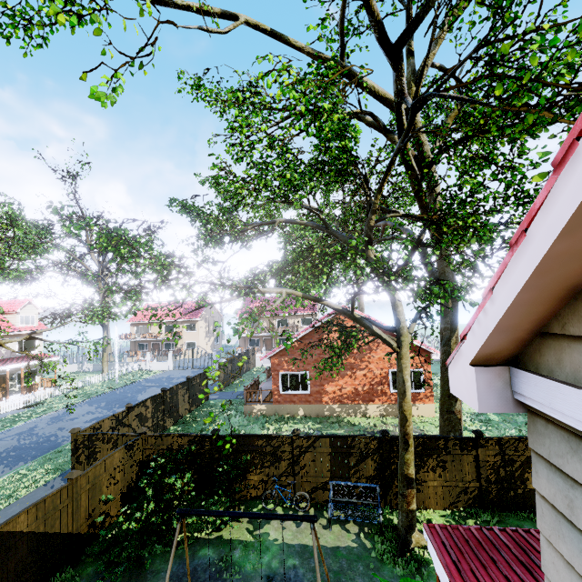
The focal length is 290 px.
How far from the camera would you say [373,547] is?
8273 mm

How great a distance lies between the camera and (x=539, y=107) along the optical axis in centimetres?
912

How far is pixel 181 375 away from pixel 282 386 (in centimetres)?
2122

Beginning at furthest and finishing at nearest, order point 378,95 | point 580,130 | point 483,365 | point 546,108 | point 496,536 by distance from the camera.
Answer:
1. point 378,95
2. point 546,108
3. point 496,536
4. point 483,365
5. point 580,130

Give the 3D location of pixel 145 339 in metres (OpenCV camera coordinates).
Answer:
(-24.12, 8.04, 48.09)

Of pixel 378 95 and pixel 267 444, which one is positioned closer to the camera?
pixel 267 444

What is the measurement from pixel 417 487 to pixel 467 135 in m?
12.0

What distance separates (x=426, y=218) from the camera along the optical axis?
28.1 ft

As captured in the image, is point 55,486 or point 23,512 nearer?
point 23,512

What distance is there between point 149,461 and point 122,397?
60.9ft

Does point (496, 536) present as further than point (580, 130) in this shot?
Yes

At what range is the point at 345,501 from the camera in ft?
33.1

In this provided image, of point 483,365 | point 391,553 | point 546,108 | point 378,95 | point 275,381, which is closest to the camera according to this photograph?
point 483,365

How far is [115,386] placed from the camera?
30.6 meters

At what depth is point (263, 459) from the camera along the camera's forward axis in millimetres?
10609

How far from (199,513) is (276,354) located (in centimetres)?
1292

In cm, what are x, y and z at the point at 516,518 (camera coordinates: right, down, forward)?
(702, 710, 907)

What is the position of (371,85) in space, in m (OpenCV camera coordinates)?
(3.43, -8.74, 12.41)

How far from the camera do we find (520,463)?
9367 mm

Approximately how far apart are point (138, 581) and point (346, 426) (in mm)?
11587

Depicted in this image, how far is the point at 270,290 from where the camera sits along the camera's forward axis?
8125 mm

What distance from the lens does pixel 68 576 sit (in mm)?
7559

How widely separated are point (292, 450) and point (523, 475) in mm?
7489
